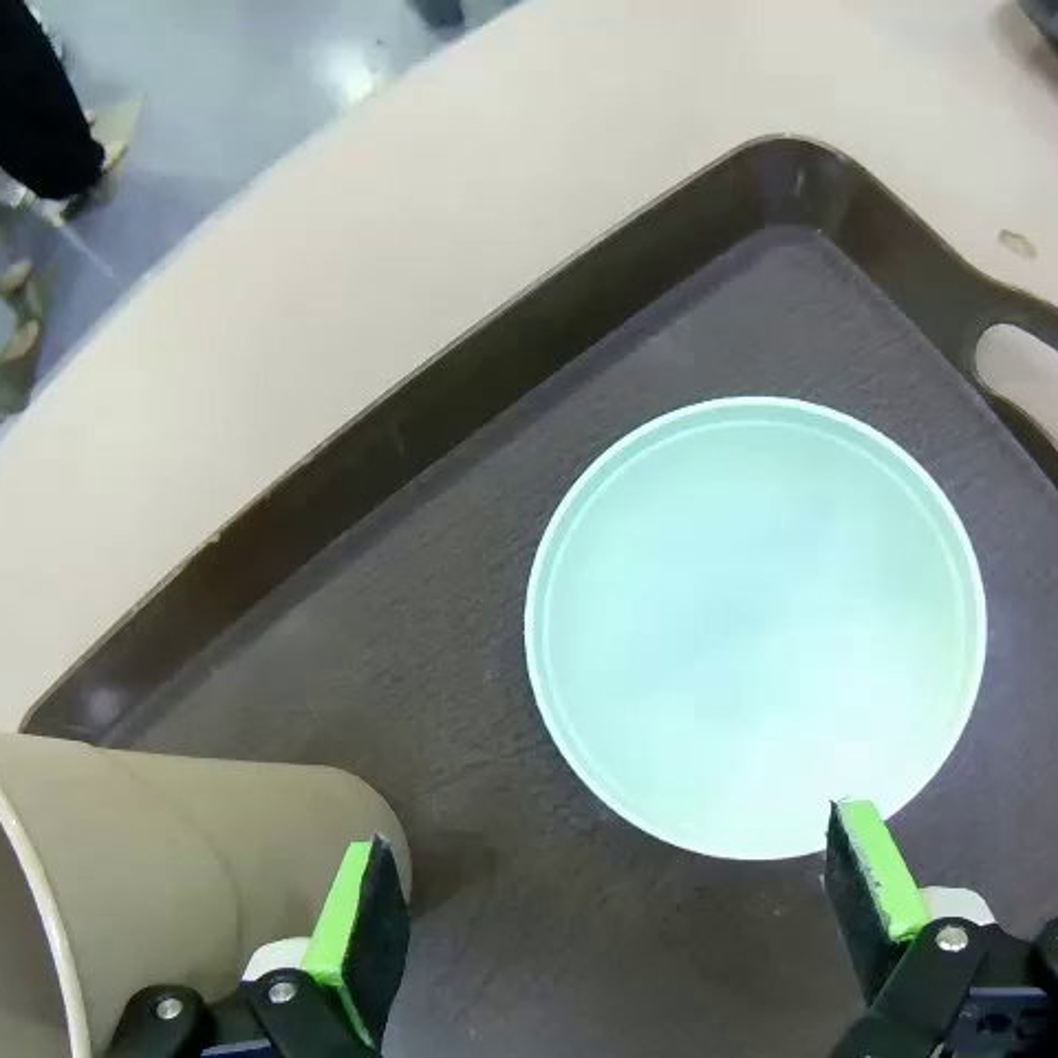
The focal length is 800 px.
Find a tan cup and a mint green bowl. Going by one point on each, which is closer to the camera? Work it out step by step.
Tan cup: pixel (62, 876), depth ≈ 9.5 cm
Mint green bowl: pixel (757, 600), depth ≈ 22.1 cm
Depths: 9.5 < 22.1
Answer: tan cup
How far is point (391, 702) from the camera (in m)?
0.26
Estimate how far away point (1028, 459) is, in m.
0.24
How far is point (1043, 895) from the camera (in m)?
0.21
